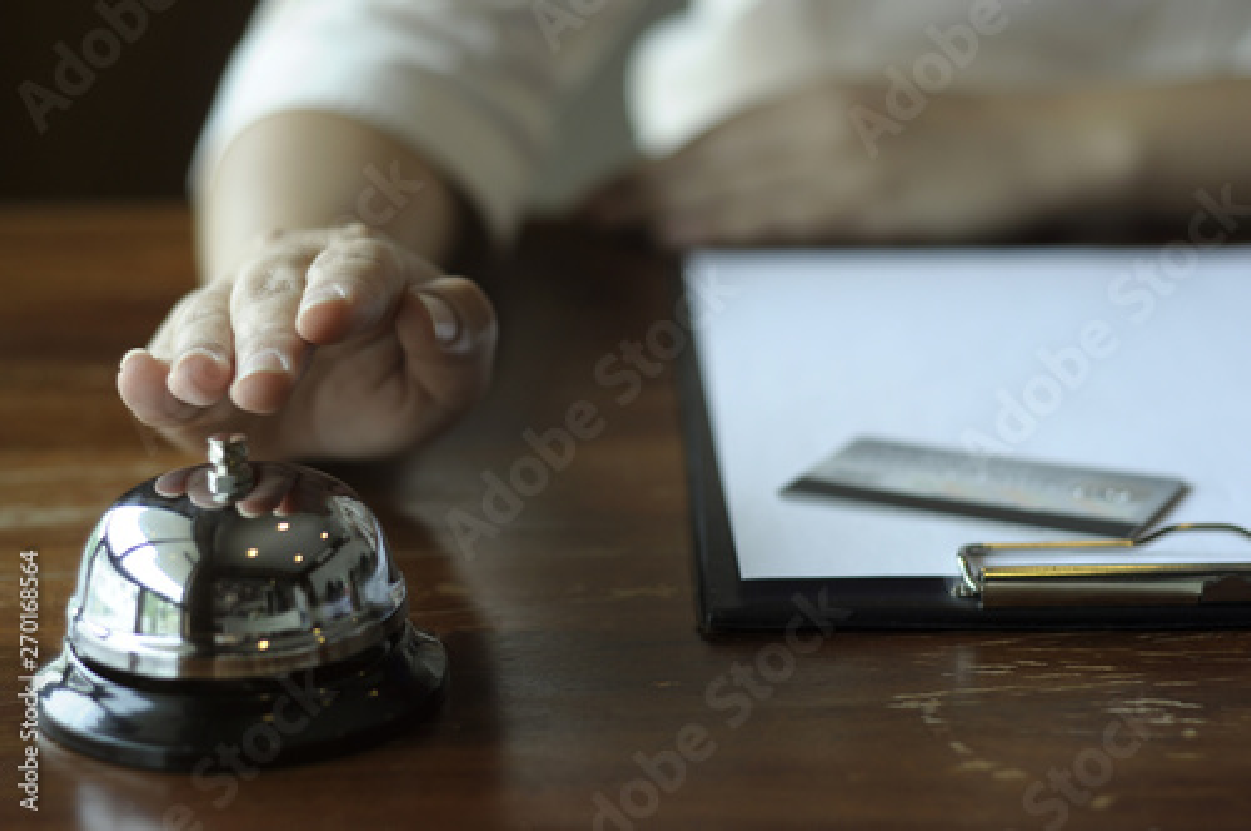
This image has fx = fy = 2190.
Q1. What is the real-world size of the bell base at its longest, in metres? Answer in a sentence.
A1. The longest measurement of the bell base is around 0.085 metres.

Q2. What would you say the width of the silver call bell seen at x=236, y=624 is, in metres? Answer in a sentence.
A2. The silver call bell seen at x=236, y=624 measures 0.079 metres across.

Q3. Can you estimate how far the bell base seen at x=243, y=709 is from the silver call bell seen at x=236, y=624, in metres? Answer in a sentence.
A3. The silver call bell seen at x=236, y=624 and the bell base seen at x=243, y=709 are 0.018 metres apart.

